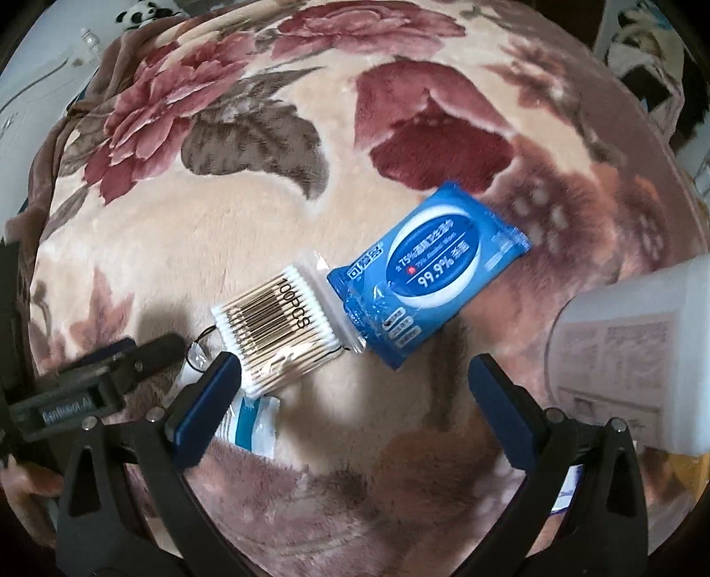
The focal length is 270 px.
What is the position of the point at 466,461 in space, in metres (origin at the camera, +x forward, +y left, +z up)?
(0.141, -0.077, -0.118)

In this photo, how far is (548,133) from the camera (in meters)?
0.206

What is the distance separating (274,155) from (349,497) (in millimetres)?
314

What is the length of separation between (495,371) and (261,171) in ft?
0.859

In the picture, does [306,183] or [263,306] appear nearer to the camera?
[263,306]

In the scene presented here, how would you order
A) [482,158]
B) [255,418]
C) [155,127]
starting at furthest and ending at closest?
1. [155,127]
2. [482,158]
3. [255,418]

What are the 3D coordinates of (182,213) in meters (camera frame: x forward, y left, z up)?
(0.243, 0.176, 0.074)

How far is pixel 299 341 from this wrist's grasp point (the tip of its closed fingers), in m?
0.049

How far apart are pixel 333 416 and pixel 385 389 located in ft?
0.132

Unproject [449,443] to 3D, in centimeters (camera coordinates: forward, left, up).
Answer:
(14.7, -6.4, -10.3)

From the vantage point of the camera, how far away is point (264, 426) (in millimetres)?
172

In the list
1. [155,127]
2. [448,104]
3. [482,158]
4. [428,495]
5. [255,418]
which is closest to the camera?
[428,495]

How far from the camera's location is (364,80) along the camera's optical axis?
27.3cm

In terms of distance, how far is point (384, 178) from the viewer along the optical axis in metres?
0.223

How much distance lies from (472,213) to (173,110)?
585 mm

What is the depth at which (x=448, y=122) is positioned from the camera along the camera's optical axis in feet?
0.769

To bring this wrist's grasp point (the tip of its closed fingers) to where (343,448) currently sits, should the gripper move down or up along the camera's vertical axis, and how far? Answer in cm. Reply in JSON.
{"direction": "down", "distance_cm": 7.4}

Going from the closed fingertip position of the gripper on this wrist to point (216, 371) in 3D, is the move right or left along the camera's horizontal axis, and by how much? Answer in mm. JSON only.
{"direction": "left", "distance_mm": 52}

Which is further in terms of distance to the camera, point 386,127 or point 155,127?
point 155,127

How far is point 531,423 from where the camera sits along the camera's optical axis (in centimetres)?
6.1

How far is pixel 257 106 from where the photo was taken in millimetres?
300

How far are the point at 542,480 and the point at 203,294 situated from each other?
0.832 feet

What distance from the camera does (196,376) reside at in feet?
0.577

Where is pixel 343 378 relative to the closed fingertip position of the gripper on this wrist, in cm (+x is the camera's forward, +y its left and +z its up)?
(4.6, 0.6, -2.7)

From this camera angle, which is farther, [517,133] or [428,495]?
[517,133]

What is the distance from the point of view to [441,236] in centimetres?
16.3

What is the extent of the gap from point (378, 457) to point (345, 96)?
0.351 meters
